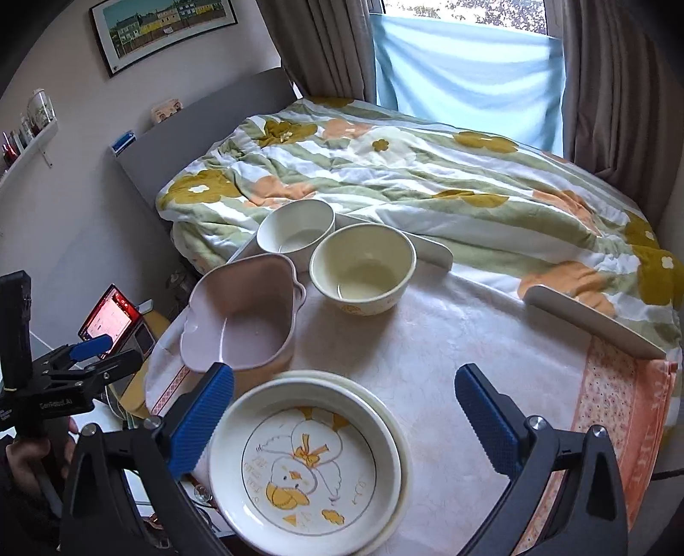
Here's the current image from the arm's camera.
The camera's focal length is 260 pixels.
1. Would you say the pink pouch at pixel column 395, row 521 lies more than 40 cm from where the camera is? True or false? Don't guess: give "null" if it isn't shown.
null
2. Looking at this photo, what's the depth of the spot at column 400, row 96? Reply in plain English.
Somewhere near 114.8 cm.
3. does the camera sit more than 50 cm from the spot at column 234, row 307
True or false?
False
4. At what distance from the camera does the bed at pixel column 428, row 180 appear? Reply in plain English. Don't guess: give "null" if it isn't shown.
It's about 72.8 cm away.
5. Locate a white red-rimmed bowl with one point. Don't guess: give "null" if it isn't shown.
null
